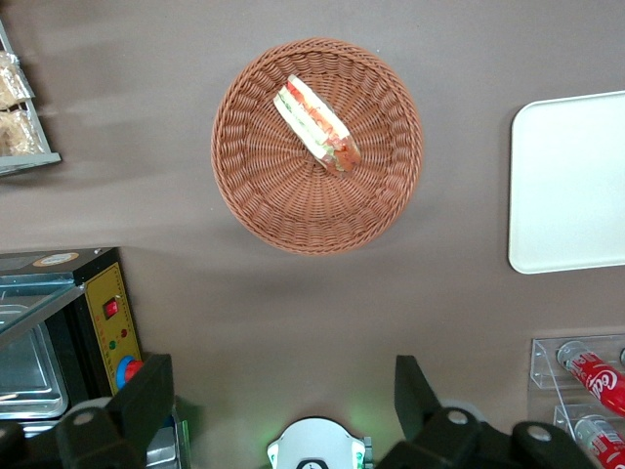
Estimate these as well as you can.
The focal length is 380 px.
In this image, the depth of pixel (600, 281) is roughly 61.8 cm.
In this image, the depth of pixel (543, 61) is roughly 52.7 cm.
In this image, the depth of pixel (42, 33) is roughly 54.3 cm.
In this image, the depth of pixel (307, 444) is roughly 65.8 cm.
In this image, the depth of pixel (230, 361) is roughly 68.9 cm.
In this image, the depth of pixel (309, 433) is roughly 67.4 cm.
